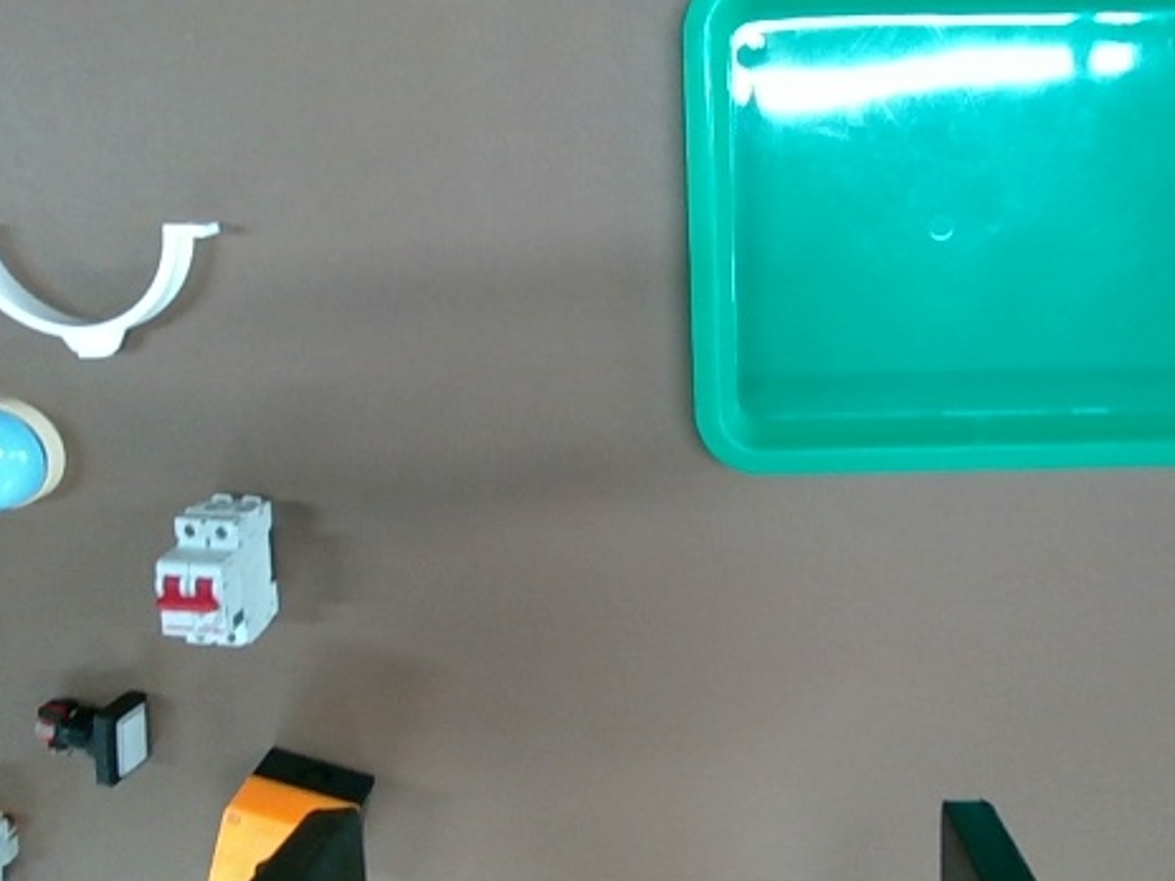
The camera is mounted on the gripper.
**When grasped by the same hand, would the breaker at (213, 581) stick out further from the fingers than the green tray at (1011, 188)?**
No

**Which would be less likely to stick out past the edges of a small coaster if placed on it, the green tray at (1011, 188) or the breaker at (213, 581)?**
The breaker

